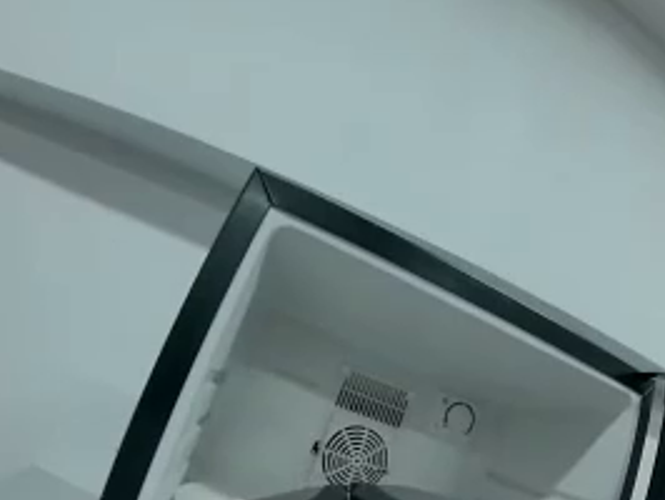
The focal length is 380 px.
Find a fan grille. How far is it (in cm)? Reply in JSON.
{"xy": [358, 453], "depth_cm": 42.3}
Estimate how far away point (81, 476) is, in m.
0.647
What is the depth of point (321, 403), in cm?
43.5
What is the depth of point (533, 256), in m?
0.803
